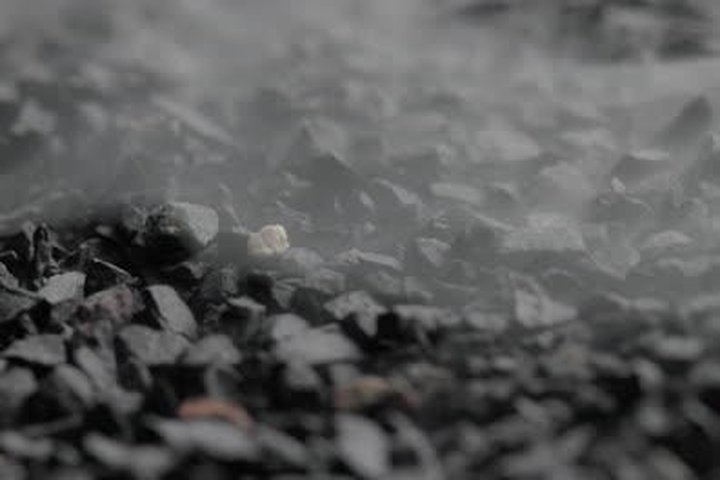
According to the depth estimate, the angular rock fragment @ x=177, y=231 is sixteen inches from the camera.
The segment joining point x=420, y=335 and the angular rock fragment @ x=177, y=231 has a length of four inches.
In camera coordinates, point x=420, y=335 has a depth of fourteen inches.
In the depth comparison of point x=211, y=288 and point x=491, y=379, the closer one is point x=491, y=379.
